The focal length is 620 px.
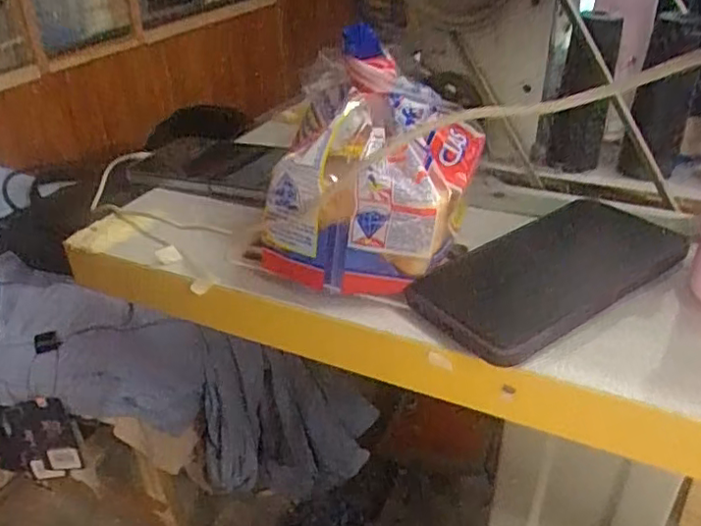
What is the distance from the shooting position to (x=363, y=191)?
0.319 m

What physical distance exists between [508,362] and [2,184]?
0.672 m

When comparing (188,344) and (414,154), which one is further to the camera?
(188,344)

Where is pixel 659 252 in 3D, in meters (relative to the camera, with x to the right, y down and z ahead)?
(0.180, -0.006, 0.360)

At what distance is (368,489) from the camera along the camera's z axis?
1.080m

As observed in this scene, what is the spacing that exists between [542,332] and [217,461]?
625mm

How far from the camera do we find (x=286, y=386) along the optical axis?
0.825 m

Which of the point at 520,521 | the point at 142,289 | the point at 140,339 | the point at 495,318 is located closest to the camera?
the point at 495,318

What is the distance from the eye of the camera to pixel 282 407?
2.730ft

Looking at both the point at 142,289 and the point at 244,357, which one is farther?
the point at 244,357

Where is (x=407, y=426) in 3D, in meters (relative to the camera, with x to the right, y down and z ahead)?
(0.106, 0.301, 1.138)

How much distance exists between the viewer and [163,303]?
0.397 m

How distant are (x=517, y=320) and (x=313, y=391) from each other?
0.580 m

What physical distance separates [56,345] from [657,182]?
2.020 ft

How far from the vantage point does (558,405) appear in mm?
308

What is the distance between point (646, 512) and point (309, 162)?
34.0cm

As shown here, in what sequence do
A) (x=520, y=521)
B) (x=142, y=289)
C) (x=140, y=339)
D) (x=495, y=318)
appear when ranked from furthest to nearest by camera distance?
1. (x=140, y=339)
2. (x=520, y=521)
3. (x=142, y=289)
4. (x=495, y=318)

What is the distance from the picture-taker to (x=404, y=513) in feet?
3.377

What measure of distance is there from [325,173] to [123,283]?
0.172m

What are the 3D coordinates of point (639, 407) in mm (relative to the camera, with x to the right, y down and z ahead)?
(134, 67, 287)

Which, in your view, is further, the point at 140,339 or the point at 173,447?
the point at 173,447

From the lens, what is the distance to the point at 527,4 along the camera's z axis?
44.6 centimetres

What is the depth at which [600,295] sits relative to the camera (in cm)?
32.9
